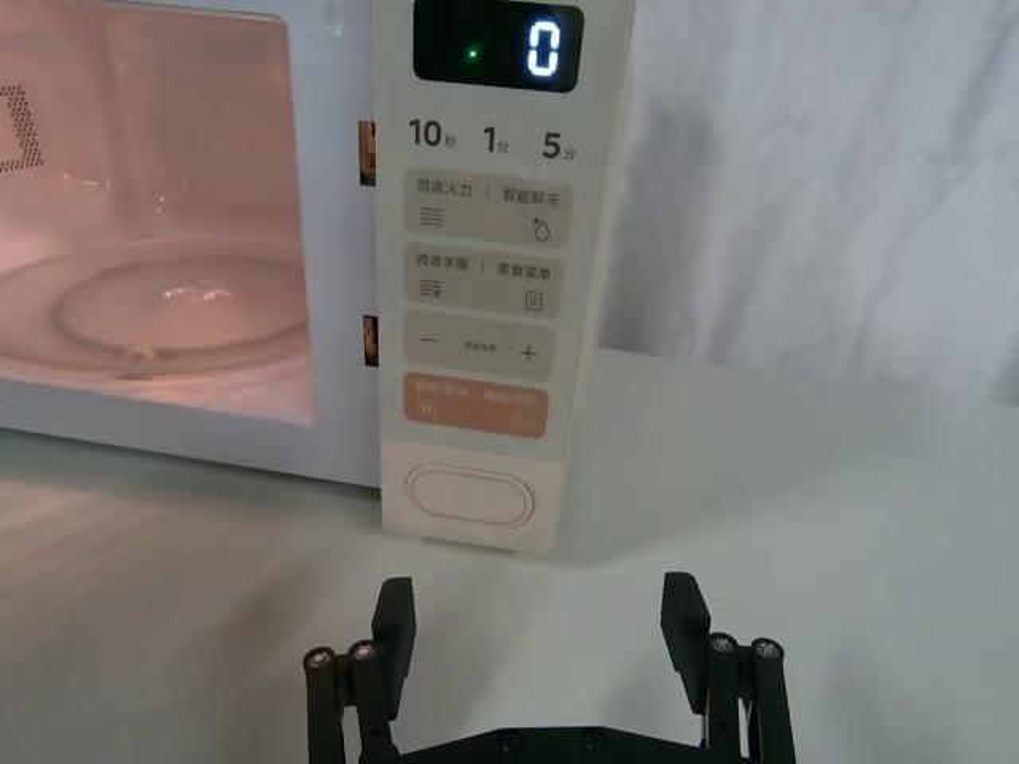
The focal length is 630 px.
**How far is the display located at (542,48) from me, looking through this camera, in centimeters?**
19.3 cm

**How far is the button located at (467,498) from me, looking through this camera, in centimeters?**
27.9 cm

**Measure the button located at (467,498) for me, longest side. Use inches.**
2.3 in

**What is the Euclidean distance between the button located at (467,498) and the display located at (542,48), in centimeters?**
17.9 cm

